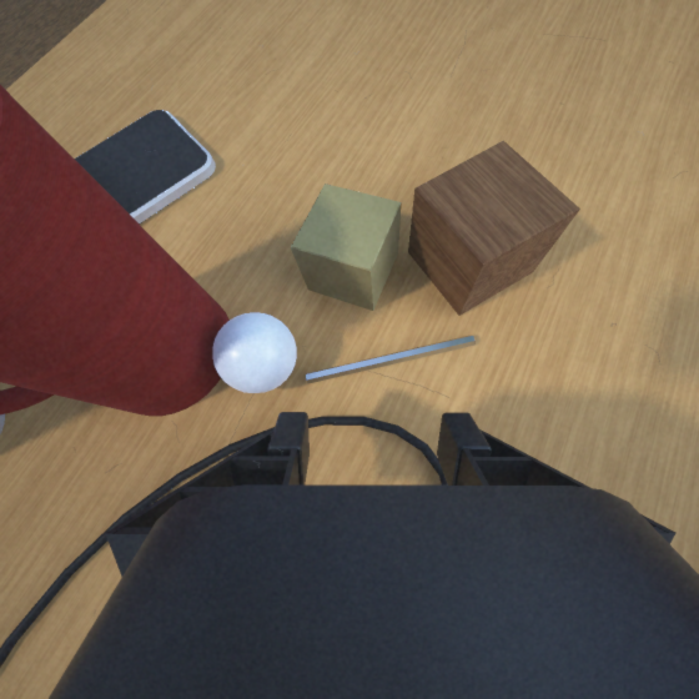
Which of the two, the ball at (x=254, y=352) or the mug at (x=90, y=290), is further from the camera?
The ball
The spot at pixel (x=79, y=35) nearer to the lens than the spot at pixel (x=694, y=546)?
No
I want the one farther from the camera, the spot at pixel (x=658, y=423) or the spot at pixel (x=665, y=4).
The spot at pixel (x=665, y=4)
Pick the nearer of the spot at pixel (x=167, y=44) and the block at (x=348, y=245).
The block at (x=348, y=245)
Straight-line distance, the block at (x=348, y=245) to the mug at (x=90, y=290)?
8.8 centimeters
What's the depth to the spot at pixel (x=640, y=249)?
16.4 centimeters
